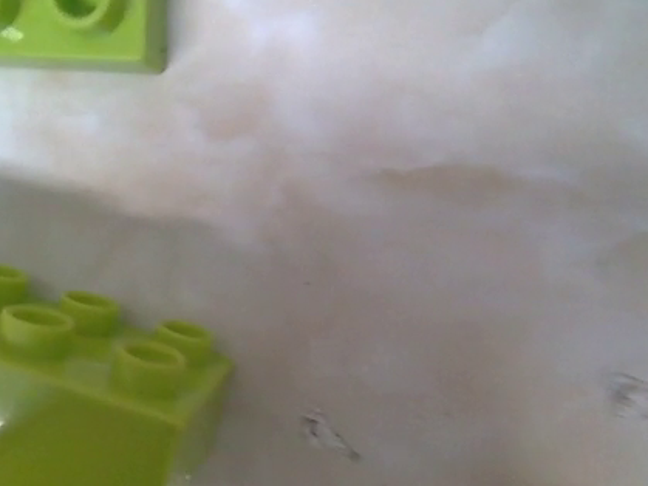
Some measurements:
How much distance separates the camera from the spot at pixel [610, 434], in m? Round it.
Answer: Its depth is about 0.10 metres.
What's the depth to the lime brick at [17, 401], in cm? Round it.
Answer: Its depth is about 7 centimetres.
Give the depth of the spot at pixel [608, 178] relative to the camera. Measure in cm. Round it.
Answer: That's 10 centimetres.
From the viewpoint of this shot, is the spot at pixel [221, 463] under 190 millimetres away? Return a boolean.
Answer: true
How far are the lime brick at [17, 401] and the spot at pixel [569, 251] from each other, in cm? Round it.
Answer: ~8 centimetres
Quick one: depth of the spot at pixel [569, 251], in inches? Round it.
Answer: Approximately 4 inches.
